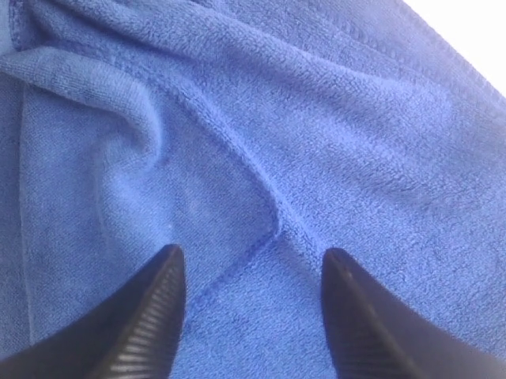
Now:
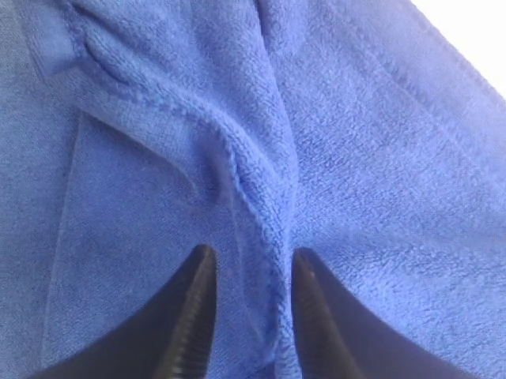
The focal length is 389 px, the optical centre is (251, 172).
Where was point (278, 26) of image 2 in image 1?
out of view
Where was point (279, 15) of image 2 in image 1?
out of view
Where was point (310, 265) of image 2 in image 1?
on the gripper
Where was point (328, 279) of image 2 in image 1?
on the gripper
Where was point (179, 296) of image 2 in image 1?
on the gripper
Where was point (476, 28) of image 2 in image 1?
out of view
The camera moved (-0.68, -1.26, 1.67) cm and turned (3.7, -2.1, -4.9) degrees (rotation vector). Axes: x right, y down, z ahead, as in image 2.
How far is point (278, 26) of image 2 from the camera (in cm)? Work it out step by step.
Same point in image 1: out of view, so can't triangulate
Depth by eye ≈ 16.5 cm
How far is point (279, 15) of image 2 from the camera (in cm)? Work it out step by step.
Same point in image 1: out of view, so can't triangulate
Depth by eye ≈ 16.6 cm
